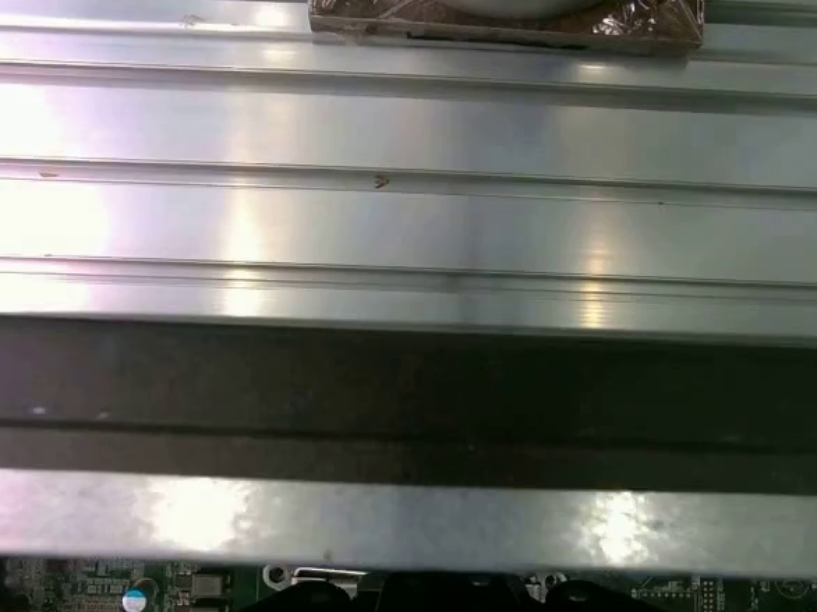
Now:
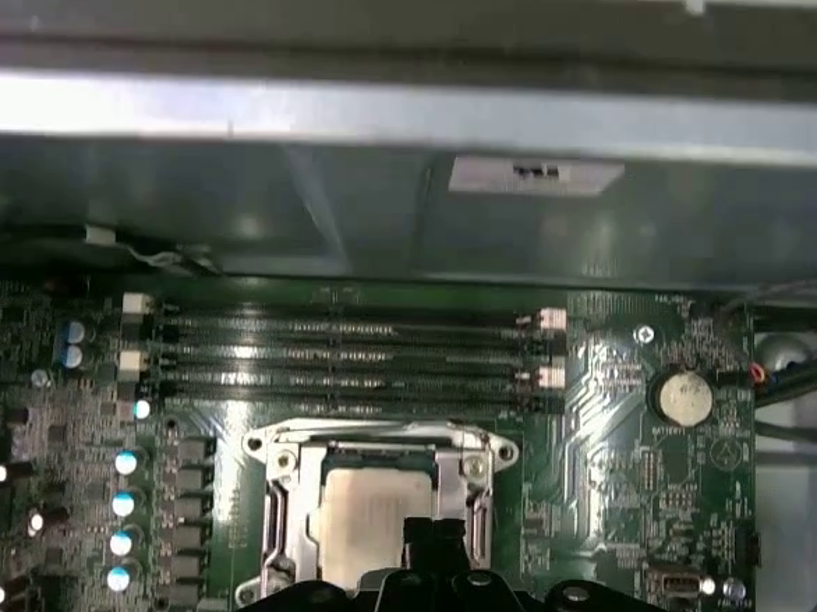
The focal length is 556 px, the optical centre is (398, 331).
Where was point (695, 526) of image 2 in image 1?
out of view
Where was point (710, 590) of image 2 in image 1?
out of view
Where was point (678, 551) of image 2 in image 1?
out of view
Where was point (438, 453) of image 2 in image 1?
hidden
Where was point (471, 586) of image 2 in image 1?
on the gripper
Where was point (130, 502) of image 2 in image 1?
out of view
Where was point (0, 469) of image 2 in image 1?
out of view
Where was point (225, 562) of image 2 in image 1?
out of view
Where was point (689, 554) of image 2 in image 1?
out of view
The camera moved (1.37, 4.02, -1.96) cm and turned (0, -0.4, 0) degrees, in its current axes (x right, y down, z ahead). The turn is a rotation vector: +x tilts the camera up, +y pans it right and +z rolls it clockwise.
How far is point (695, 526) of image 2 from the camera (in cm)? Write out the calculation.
Same point in image 1: out of view, so can't triangulate
Depth ≈ 20.7 cm
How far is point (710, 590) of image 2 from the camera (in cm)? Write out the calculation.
Same point in image 1: out of view, so can't triangulate
Depth ≈ 19.4 cm
